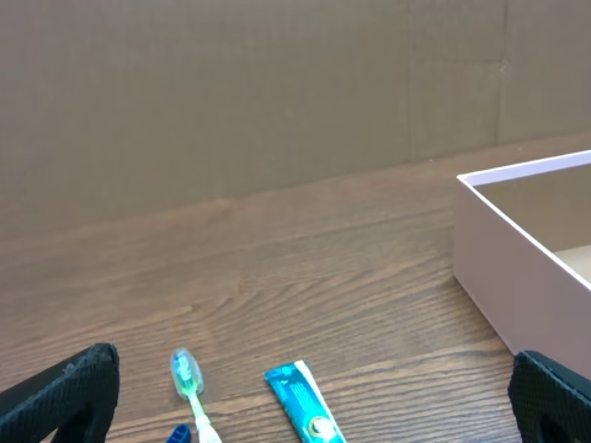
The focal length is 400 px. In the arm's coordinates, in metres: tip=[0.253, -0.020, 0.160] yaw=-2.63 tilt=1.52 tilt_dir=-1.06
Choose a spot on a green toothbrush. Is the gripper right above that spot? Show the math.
Green toothbrush: pixel (186, 373)
Where the gripper would land: below the picture
Error right in the picture ≈ -0.117 m
Error up in the picture ≈ 0.138 m
Picture right, in the arm's axes = (cos(yaw), sin(yaw)) = (cos(-2.63), sin(-2.63)) = (-0.872, -0.490)
Picture up, in the arm's axes = (-sin(yaw), cos(yaw)) = (0.490, -0.872)
Move = error right · picture right + error up · picture up = -0.117 · (-0.872, -0.490) + 0.138 · (0.490, -0.872) = (0.170, -0.063) m
Target = tip + move = (0.253, -0.020) + (0.170, -0.063) = (0.423, -0.083) m
Distance to move = √(0.170² + (-0.063)²) = 0.181 m
Lined up (within 0.02 m)? 0.181 ≥ 0.02, so no
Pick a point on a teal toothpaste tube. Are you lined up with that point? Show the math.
Teal toothpaste tube: pixel (289, 379)
Where the gripper would land: below the picture
Error right in the picture ≈ -0.040 m
Error up in the picture ≈ 0.131 m
Picture right, in the arm's axes = (cos(yaw), sin(yaw)) = (cos(-2.63), sin(-2.63)) = (-0.872, -0.490)
Picture up, in the arm's axes = (-sin(yaw), cos(yaw)) = (0.490, -0.872)
Move = error right · picture right + error up · picture up = -0.040 · (-0.872, -0.490) + 0.131 · (0.490, -0.872) = (0.099, -0.095) m
Target = tip + move = (0.253, -0.020) + (0.099, -0.095) = (0.352, -0.115) m
Distance to move = √(0.099² + (-0.095)²) = 0.137 m
Lined up (within 0.02 m)? 0.137 ≥ 0.02, so no
